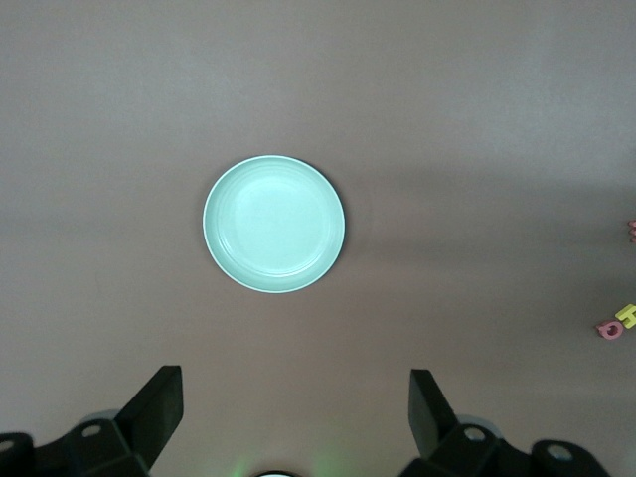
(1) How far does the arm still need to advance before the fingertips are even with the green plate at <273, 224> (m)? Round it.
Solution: 0.40
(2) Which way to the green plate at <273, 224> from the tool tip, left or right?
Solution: left
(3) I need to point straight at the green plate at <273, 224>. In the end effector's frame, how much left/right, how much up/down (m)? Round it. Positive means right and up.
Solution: (-0.06, 0.05)
